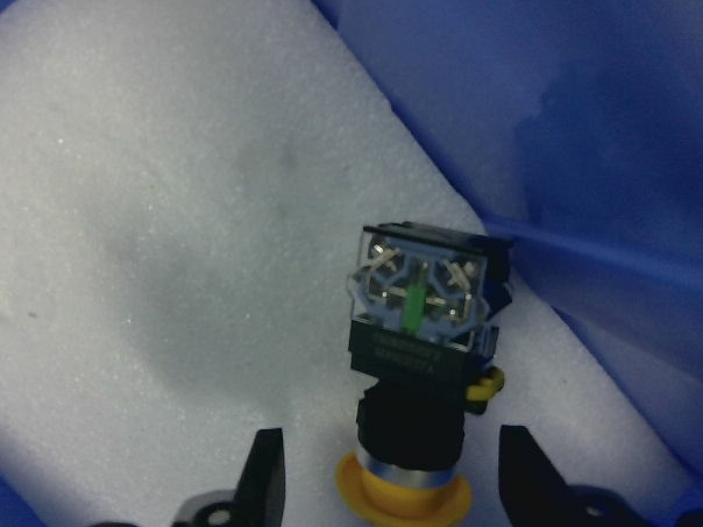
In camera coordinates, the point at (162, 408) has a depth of 16.8 centimetres.
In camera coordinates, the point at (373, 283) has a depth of 13.8 centimetres.
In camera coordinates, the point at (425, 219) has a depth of 16.5 centimetres.
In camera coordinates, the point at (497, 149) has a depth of 11.3 centimetres.
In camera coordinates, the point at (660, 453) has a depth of 18.3 centimetres.
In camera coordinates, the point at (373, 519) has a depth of 13.9 centimetres.
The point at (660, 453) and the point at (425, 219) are 11.5 centimetres apart.
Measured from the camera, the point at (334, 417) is 17.2 centimetres away.
